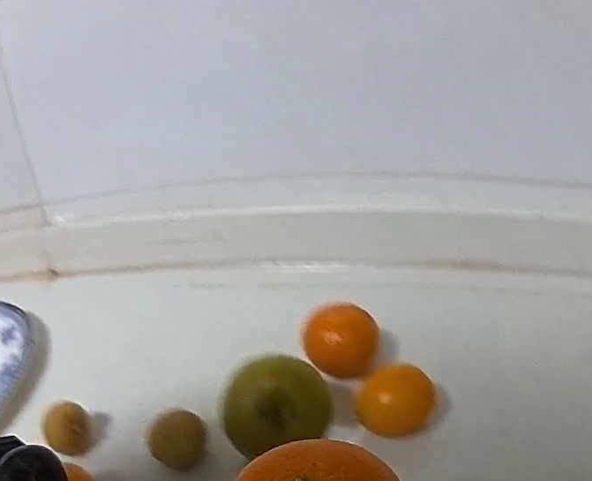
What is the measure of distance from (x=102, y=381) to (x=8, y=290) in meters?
0.20

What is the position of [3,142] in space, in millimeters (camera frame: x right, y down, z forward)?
(-242, -97, 411)

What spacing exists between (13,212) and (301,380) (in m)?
0.35

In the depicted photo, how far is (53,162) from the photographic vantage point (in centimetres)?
41.3

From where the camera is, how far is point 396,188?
370 millimetres

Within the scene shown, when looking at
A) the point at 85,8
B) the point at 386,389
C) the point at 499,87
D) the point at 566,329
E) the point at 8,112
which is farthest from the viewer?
the point at 8,112

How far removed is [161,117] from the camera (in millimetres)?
381

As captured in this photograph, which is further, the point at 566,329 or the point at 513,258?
the point at 513,258

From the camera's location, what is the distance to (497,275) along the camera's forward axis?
14.10 inches

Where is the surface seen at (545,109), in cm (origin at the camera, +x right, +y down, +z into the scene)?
(15.8, -9.4, 32.4)

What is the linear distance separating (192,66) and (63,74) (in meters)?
0.10

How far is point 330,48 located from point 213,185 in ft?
0.43

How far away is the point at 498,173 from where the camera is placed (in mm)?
351

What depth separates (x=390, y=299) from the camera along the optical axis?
1.123ft

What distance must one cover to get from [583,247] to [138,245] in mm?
328

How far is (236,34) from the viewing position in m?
0.34

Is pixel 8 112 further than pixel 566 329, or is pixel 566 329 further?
pixel 8 112

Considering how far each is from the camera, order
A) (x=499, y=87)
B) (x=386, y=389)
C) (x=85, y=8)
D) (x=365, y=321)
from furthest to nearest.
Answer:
1. (x=85, y=8)
2. (x=499, y=87)
3. (x=365, y=321)
4. (x=386, y=389)

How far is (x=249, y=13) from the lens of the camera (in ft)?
1.10

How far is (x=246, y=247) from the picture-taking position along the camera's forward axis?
1.306ft

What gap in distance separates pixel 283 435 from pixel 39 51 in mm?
339

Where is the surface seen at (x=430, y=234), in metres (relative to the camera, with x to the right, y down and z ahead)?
(0.091, -0.006, 0.365)

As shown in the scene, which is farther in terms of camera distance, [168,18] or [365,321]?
[168,18]
